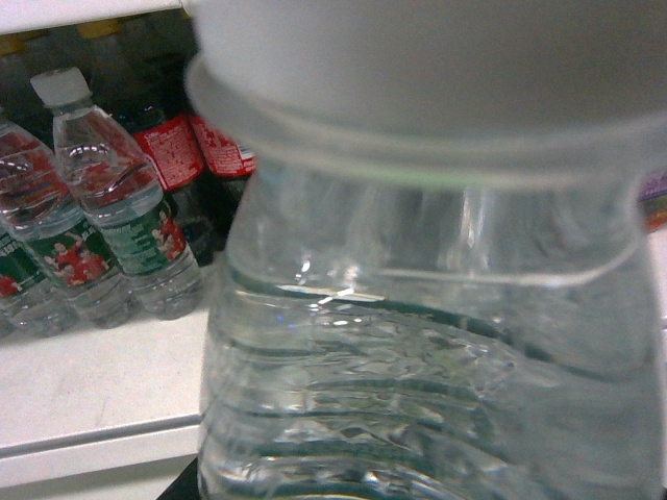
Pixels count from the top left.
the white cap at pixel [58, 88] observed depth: 284 mm.
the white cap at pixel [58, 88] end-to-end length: 31 mm.
